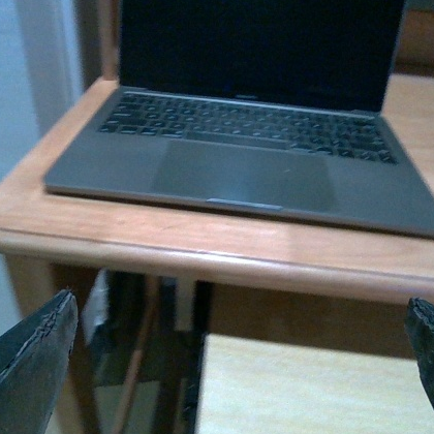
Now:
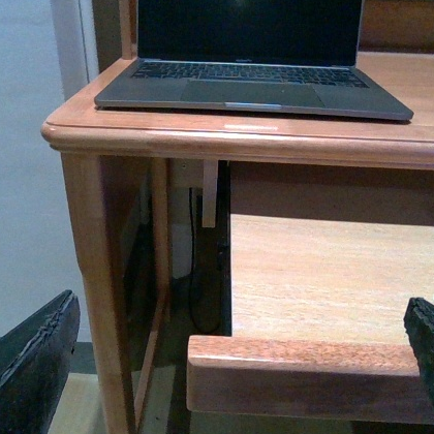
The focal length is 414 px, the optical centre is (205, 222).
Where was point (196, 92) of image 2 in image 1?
[176, 169]
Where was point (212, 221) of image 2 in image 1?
[187, 330]
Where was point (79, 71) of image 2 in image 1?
[56, 83]
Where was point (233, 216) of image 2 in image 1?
[210, 339]
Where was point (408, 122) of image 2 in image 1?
out of view
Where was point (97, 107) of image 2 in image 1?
[46, 191]
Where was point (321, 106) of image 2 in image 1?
[334, 211]
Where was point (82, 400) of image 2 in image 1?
hidden
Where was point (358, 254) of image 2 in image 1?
[361, 421]
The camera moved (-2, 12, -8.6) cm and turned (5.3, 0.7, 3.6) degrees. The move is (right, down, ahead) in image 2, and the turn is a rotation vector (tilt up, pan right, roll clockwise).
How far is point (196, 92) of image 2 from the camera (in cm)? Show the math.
Same point in image 1: (176, 169)
Lens distortion: small
With the camera's turn undone = (176, 169) rotated by (-5.3, -0.7, -3.6) degrees = (169, 210)
Shift in y = 210 - 92 = 118 px
Pixels from centre = 210 - 222 = -12 px
Depth = (focal length · move down - pixels from centre · move ahead) / shift = (414 · 12 - (-12) · (-8.6)) / 118 = (4968 - 103.2) / 118 = 4864.8 / 118 = 41.2 cm
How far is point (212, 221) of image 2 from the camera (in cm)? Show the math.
Same point in image 1: (187, 330)
Lens distortion: small
With the camera's turn undone = (187, 330) rotated by (-5.3, -0.7, -3.6) degrees = (190, 373)
Shift in y = 373 - 221 = 152 px
Pixels from centre = 373 - 222 = 151 px
Depth = (focal length · move down - pixels from centre · move ahead) / shift = (414 · 12 - 151 · (-8.6)) / 152 = (4968 - (-1298.6)) / 152 = 6266.6 / 152 = 41.2 cm
